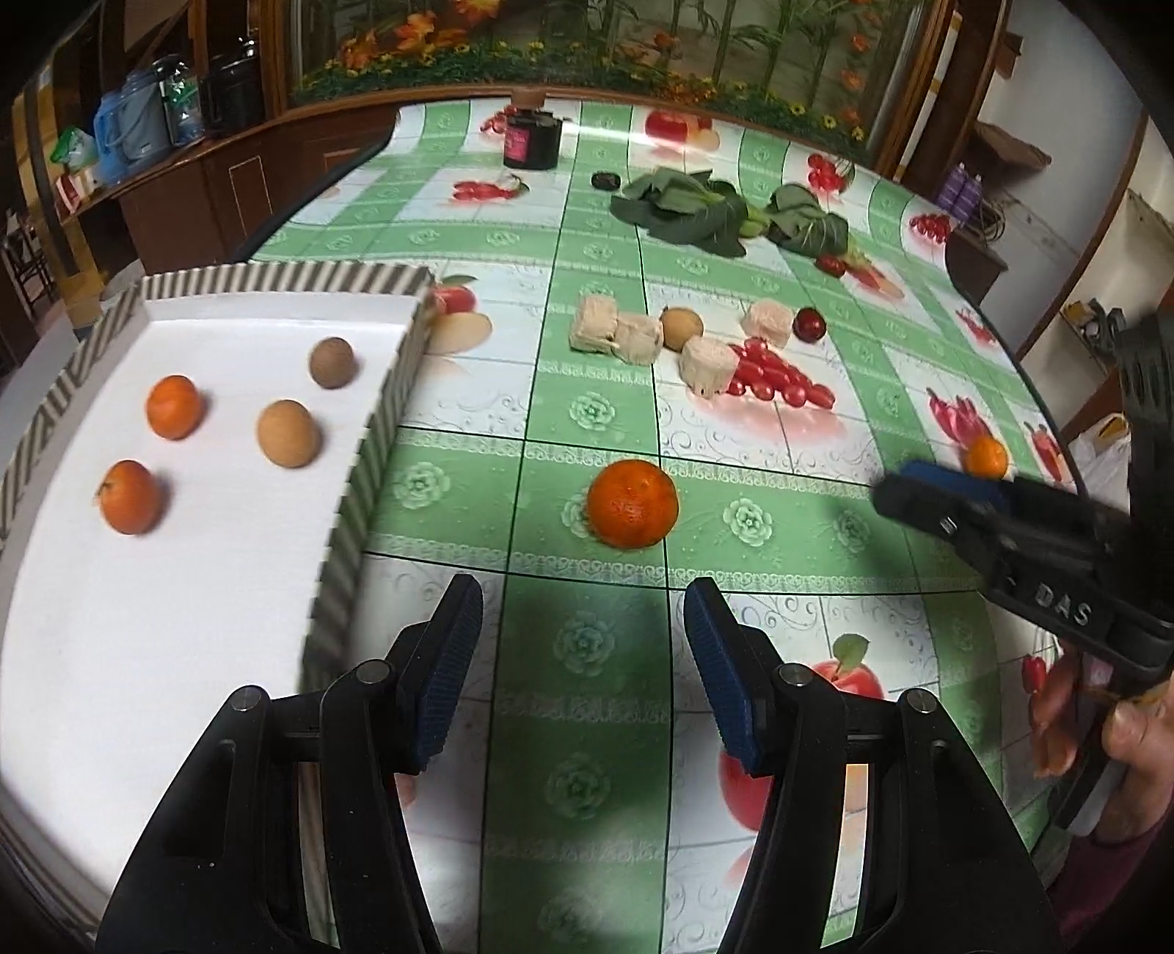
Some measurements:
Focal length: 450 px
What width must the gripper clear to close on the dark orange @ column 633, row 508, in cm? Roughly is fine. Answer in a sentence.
The estimated width of the dark orange @ column 633, row 508 is 3 cm.
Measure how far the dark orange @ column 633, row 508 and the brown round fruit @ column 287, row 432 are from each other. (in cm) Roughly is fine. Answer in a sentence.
The dark orange @ column 633, row 508 and the brown round fruit @ column 287, row 432 sit about 14 cm from each other.
